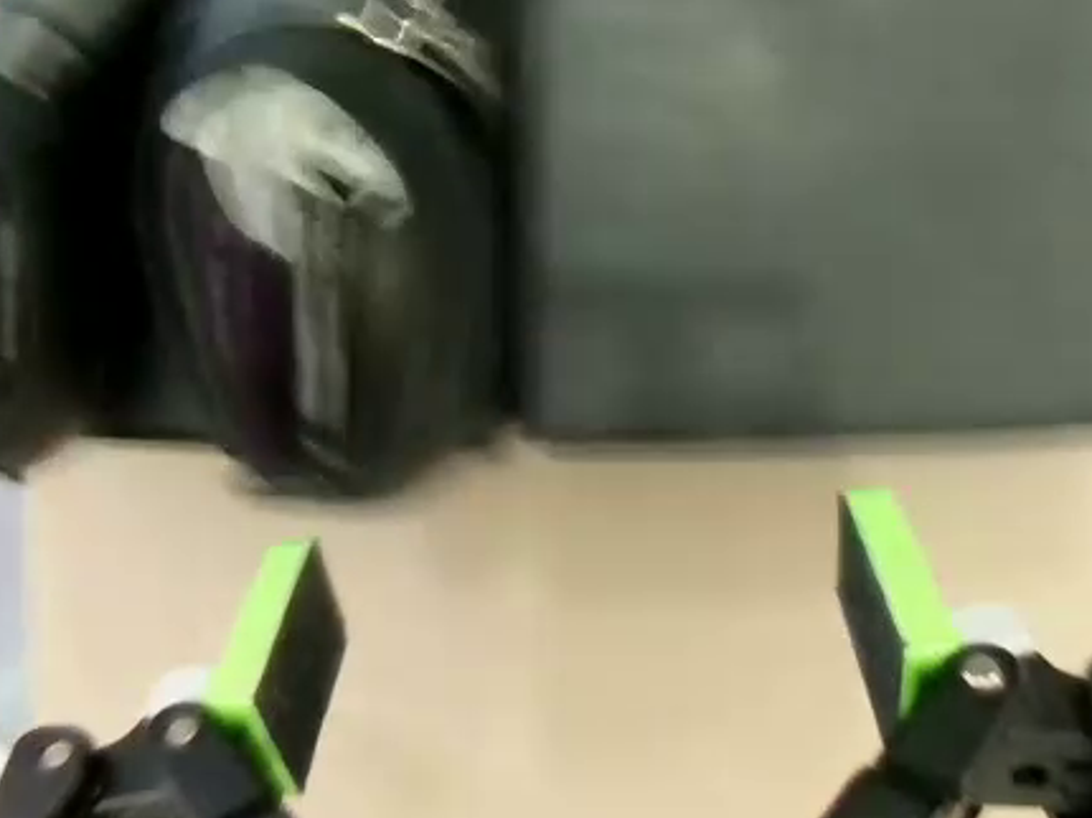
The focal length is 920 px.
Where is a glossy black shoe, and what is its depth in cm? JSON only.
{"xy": [331, 107], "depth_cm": 20.1}
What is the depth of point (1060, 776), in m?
0.08
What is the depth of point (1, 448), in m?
0.24
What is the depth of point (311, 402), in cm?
21.0
